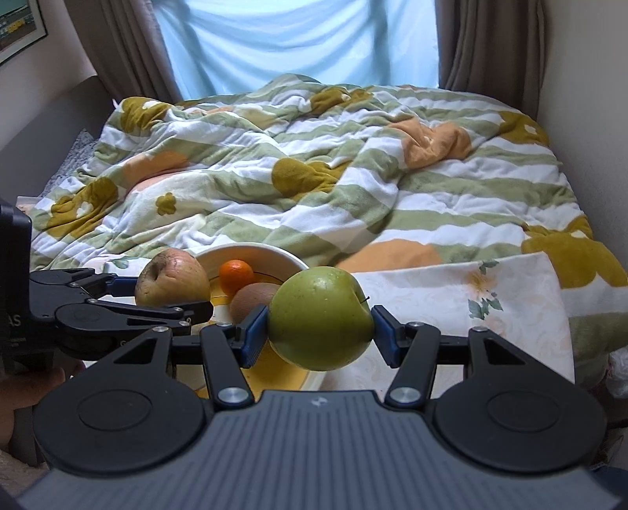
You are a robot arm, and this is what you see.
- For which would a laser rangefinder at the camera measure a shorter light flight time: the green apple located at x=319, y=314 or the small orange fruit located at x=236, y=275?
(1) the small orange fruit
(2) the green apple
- (2) the green apple
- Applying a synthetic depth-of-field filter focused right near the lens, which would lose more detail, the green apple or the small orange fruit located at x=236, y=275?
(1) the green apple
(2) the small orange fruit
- (2) the small orange fruit
